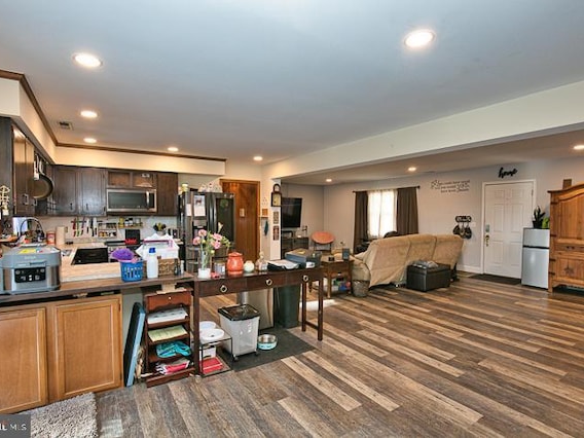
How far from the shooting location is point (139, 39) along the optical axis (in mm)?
2039

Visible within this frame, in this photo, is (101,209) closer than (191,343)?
No

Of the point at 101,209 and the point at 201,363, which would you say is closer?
the point at 201,363

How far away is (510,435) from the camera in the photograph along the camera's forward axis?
2072 millimetres

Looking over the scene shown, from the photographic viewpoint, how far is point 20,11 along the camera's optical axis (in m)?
1.76

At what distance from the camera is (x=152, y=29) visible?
6.33ft

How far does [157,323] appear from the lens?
2.63 meters

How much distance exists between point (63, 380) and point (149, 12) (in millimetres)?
2545

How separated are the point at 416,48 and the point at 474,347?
299cm

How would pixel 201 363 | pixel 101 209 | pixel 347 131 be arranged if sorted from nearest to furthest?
pixel 201 363 < pixel 347 131 < pixel 101 209

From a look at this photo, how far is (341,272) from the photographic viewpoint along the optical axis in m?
5.32

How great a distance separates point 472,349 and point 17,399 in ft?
12.9

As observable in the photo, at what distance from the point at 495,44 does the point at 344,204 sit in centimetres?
855

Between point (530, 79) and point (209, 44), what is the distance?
2.57 m

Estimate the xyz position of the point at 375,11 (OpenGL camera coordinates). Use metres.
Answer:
(0.46, 1.13, -1.76)

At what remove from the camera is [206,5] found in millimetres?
1709

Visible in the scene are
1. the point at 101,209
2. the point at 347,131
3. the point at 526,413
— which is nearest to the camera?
the point at 526,413

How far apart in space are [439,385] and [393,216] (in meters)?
6.81

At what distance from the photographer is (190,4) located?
1695 mm

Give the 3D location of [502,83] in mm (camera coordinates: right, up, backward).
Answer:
(1780, 1145, -2738)

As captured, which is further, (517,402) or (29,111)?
(29,111)

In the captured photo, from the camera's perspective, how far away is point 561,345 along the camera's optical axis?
3.43 metres

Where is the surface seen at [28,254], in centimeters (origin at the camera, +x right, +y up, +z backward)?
(-181, -24, -219)
